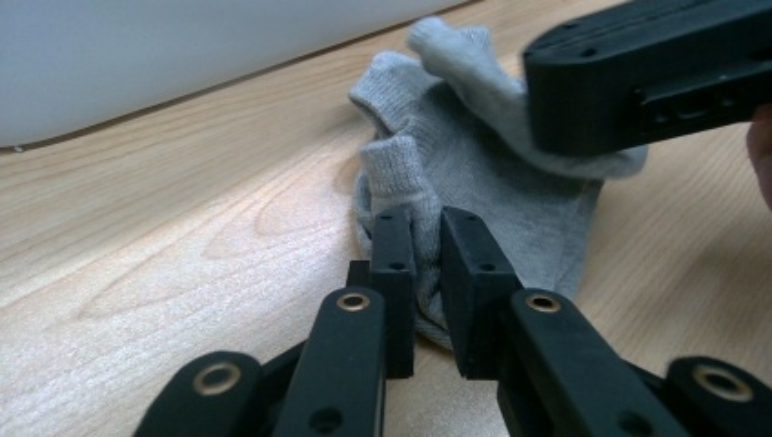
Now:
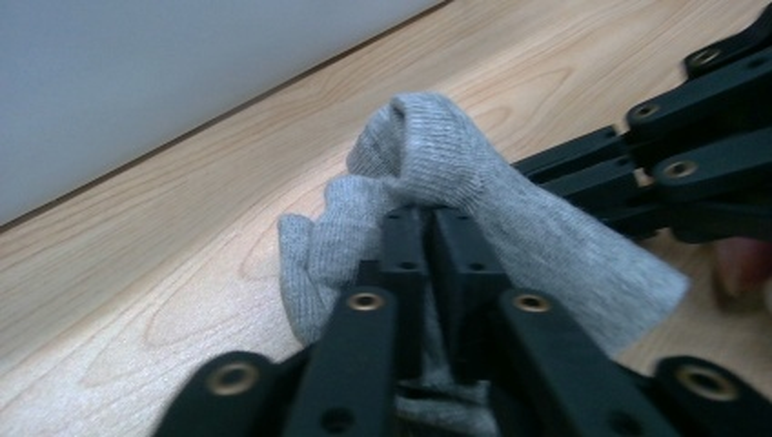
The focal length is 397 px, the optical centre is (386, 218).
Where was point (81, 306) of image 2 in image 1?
[194, 195]
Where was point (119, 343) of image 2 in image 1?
[232, 228]
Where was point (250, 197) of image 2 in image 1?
[336, 128]
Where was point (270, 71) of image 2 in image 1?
[353, 23]
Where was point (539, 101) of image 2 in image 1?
hidden
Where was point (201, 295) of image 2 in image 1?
[300, 200]
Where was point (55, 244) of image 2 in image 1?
[163, 141]
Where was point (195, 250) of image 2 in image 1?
[292, 163]
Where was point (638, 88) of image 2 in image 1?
hidden
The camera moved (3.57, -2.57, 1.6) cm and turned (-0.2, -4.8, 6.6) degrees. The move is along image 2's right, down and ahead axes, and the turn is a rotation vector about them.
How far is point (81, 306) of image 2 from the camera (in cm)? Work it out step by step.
Same point in image 1: (194, 195)
Lens distortion: small
With the camera's turn undone = (194, 195) rotated by (0.2, 4.8, -6.6) degrees = (232, 214)
Shift in x = 232 - 81 = 151 px
Pixels from centre = 232 - 386 = -154 px
Depth = (focal length · move right - pixels from centre · move ahead) / shift = (397 · 3.57 - (-154) · 1.6) / 151 = (1417.29 - (-246.4)) / 151 = 1663.69 / 151 = 11.0 cm
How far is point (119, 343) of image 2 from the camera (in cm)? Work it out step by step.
Same point in image 1: (232, 228)
Lens distortion: small
With the camera's turn undone = (232, 228) rotated by (0.2, 4.8, -6.6) degrees = (271, 242)
Shift in x = 271 - 119 = 152 px
Pixels from centre = 271 - 386 = -115 px
Depth = (focal length · move right - pixels from centre · move ahead) / shift = (397 · 3.57 - (-115) · 1.6) / 152 = (1417.29 - (-184)) / 152 = 1601.29 / 152 = 10.5 cm
